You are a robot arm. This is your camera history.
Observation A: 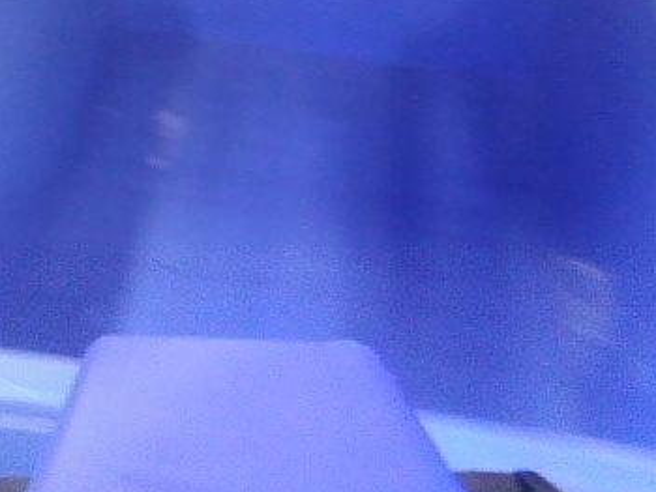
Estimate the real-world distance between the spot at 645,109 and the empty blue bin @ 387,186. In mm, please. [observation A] 177 mm
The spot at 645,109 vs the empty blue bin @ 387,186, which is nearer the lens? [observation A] the spot at 645,109
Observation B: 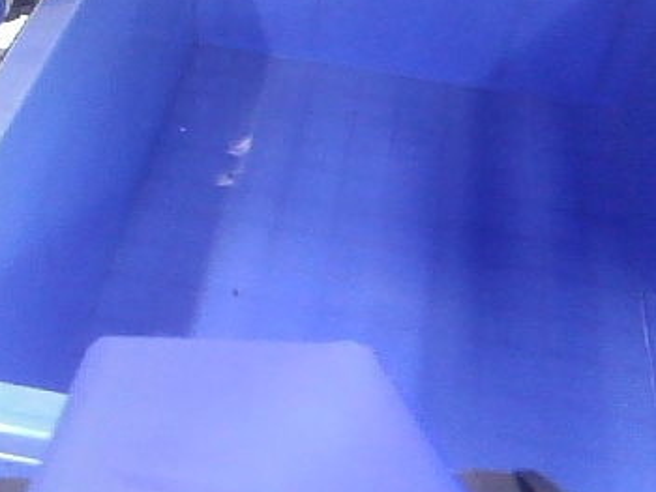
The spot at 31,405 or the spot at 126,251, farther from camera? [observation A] the spot at 126,251
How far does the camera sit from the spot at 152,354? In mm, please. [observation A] 115 mm
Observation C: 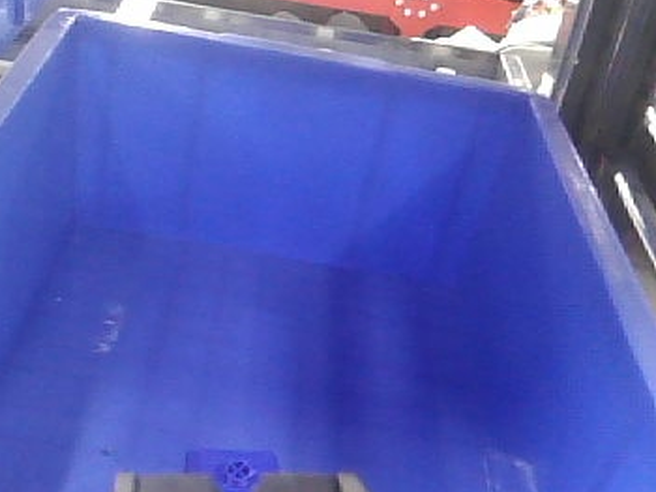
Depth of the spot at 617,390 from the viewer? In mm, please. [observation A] 431 mm
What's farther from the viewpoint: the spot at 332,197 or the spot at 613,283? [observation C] the spot at 332,197
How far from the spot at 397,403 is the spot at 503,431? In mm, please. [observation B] 391 mm
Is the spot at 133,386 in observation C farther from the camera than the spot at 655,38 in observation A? yes
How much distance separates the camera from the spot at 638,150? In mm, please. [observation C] 929 mm
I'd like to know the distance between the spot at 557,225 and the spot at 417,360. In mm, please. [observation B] 152 mm
